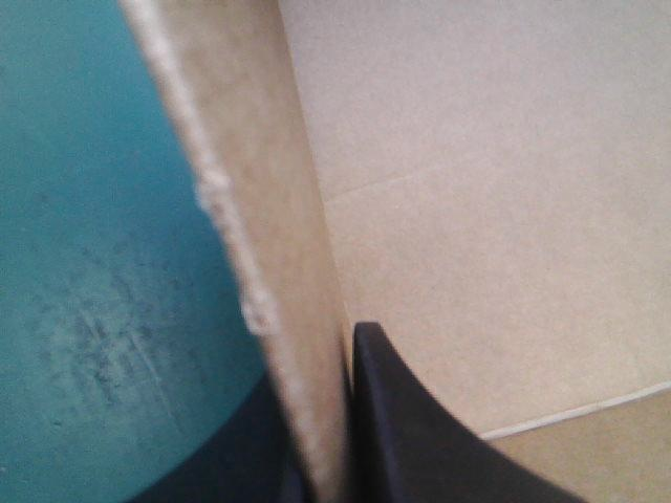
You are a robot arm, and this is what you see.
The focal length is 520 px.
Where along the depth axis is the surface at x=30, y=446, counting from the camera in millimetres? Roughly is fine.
217 mm
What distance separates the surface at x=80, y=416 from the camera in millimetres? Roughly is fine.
216 mm
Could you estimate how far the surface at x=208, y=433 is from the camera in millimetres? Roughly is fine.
218 mm
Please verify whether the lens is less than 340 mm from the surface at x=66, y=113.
yes
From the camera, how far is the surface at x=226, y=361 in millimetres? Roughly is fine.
214 mm
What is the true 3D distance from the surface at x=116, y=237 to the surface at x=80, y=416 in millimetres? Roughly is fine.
77 mm
